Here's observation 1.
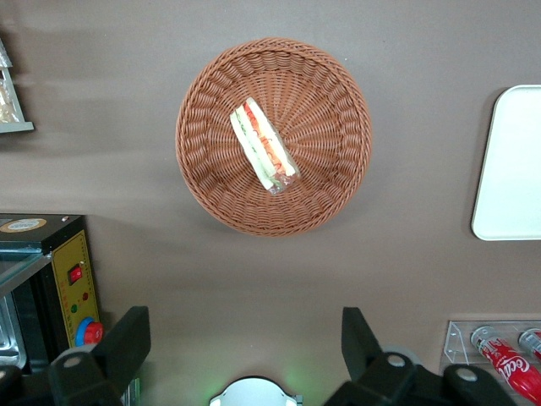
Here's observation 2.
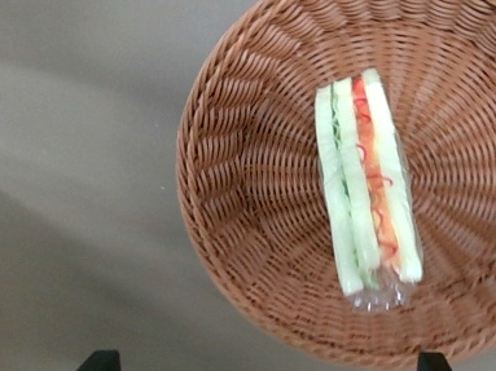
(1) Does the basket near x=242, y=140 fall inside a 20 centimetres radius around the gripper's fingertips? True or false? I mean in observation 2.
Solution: false
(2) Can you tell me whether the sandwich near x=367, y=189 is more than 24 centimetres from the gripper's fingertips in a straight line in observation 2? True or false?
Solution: false
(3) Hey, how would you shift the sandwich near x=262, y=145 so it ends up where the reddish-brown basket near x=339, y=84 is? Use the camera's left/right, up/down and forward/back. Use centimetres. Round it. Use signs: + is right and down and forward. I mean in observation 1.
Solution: [11, -9, 2]
